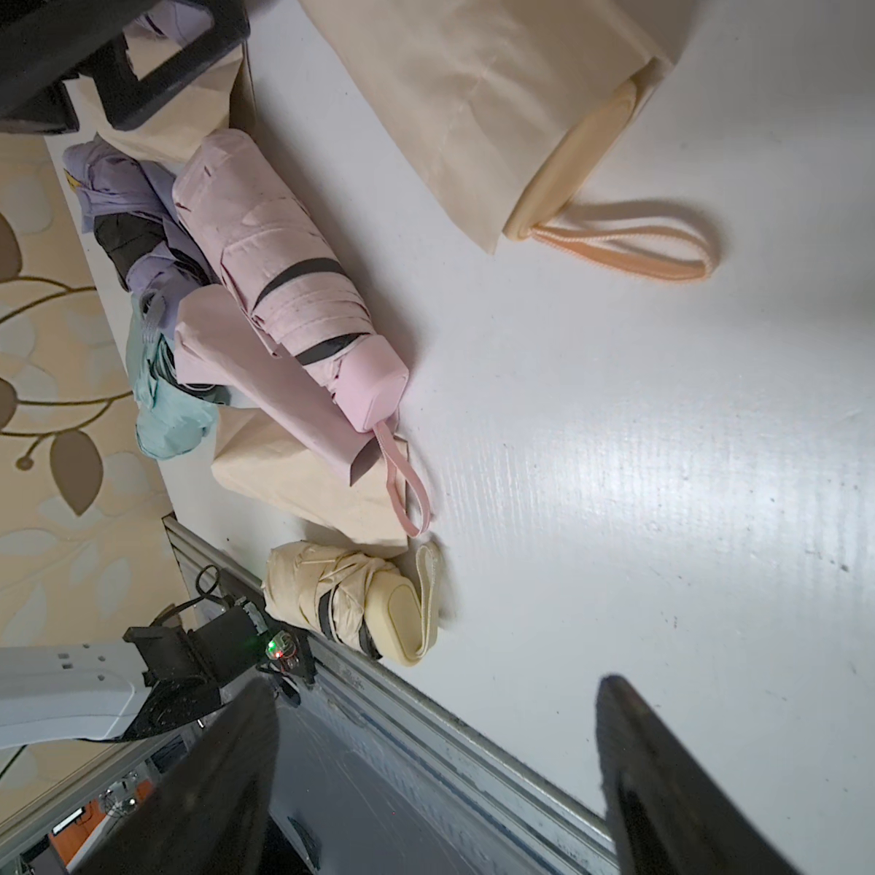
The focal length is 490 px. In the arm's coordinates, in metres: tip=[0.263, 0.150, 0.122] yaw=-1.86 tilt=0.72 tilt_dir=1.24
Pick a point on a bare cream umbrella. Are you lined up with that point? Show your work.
Bare cream umbrella: at (349, 599)
Going straight down, the gripper lands at: (655, 467)
Error right in the image ≈ -0.144 m
Error up in the image ≈ -0.125 m
Image right, in the arm's axes = (cos(yaw), sin(yaw)) = (cos(-1.86), sin(-1.86)) = (-0.285, -0.958)
Image up, in the arm's axes = (-sin(yaw), cos(yaw)) = (0.958, -0.285)
Move = error right * image right + error up * image up = -0.144 * (-0.285, -0.958) + (-0.125) * (0.958, -0.285) = (-0.079, 0.174) m
Goal = tip + move = (0.263, 0.150) + (-0.079, 0.174) = (0.184, 0.324) m
Distance to move = sqrt((-0.079)^2 + 0.174^2) = 0.191 m
Lined up (within 0.02 m)? 0.191 >= 0.02, so no
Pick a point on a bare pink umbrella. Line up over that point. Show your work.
Bare pink umbrella: at (280, 281)
Going straight down, the gripper lands at: (655, 467)
Error right in the image ≈ -0.172 m
Error up in the image ≈ 0.047 m
Image right, in the arm's axes = (cos(yaw), sin(yaw)) = (cos(-1.86), sin(-1.86)) = (-0.285, -0.958)
Image up, in the arm's axes = (-sin(yaw), cos(yaw)) = (0.958, -0.285)
Move = error right * image right + error up * image up = -0.172 * (-0.285, -0.958) + 0.047 * (0.958, -0.285) = (0.094, 0.151) m
Goal = tip + move = (0.263, 0.150) + (0.094, 0.151) = (0.357, 0.301) m
Distance to move = sqrt(0.094^2 + 0.151^2) = 0.178 m
Lined up to begin with (within 0.02 m)? 0.178 >= 0.02, so no
